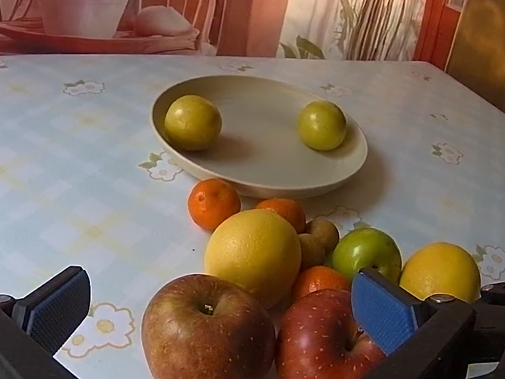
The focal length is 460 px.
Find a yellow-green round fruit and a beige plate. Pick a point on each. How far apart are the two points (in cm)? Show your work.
Yellow-green round fruit: pixel (191, 124), depth ~ 37.1 cm
Beige plate: pixel (260, 154), depth ~ 40.7 cm
Difference in the image plane ~ 6.3 cm
Depth difference = 40.7 - 37.1 = 3.6 cm
Distance = sqrt(difference in the image plane**2 + depth difference**2) = sqrt(6.3**2 + 3.6**2) = 7.3 cm
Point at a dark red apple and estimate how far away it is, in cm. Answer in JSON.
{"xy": [209, 335], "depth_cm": 18.7}
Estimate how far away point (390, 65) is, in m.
0.69
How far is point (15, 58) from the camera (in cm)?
52.3
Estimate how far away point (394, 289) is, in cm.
12.0
